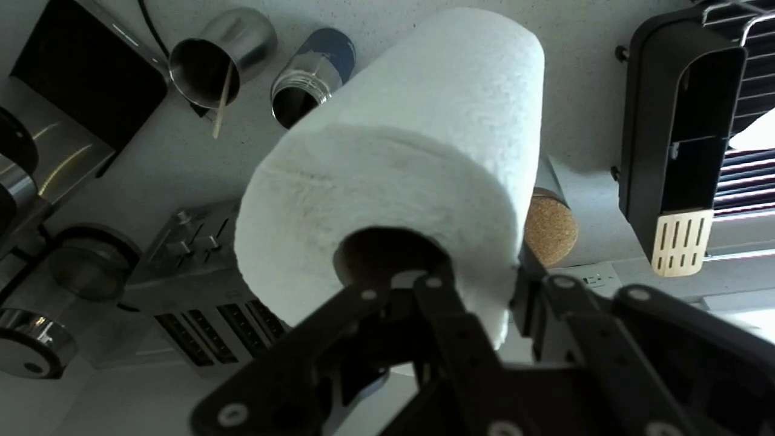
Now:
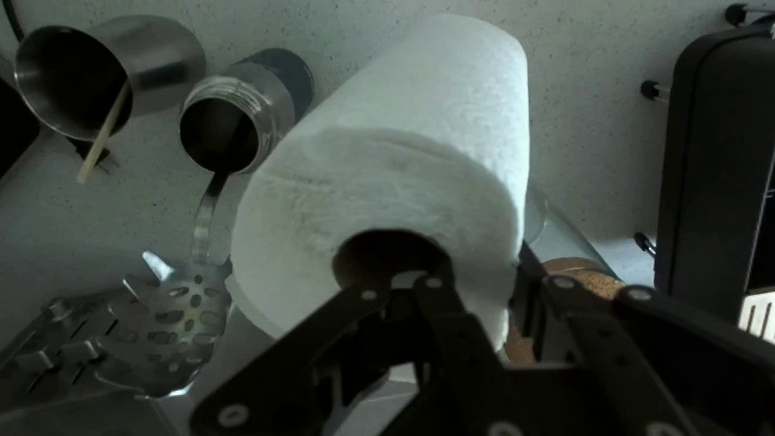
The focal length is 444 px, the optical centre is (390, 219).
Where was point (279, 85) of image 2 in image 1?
[331, 68]
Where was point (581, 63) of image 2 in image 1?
[565, 33]
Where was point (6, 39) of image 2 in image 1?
[140, 26]
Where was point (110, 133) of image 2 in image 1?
[225, 104]
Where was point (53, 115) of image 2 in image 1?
[192, 94]
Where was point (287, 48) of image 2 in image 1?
[335, 27]
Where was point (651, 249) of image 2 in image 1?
[618, 181]
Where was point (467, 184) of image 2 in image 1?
moved
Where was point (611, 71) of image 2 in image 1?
[590, 38]
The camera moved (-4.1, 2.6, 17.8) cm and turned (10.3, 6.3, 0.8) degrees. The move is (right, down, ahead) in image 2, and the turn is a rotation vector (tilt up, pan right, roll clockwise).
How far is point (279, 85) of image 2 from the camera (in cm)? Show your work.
Same point in image 1: (331, 68)
Lens distortion: small
Corrected for the turn = (331, 68) rotated by (-10.3, -6.3, -0.8) degrees = (282, 152)
Disparity in y = 152 - 85 = 67 px
Pixels from centre = 152 - 219 = -67 px
Depth = (focal length * move down - pixels from centre * move ahead) / disparity = (444 * 2.6 - (-67) * 17.8) / 67 = (1154.4 - (-1192.6)) / 67 = 2347 / 67 = 35.0 cm
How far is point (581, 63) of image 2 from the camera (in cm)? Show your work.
Same point in image 1: (565, 33)
Lens distortion: small
Corrected for the turn = (565, 33) rotated by (-10.3, -6.3, -0.8) degrees = (501, 124)
Disparity in x = 501 - 581 = -80 px
Pixels from centre = 501 - 390 = 111 px
Depth = (focal length * move right - pixels from centre * move ahead) / disparity = (444 * (-4.1) - 111 * 17.8) / (-80) = (-1820.4 - 1975.8) / (-80) = -3796.2 / (-80) = 47.5 cm
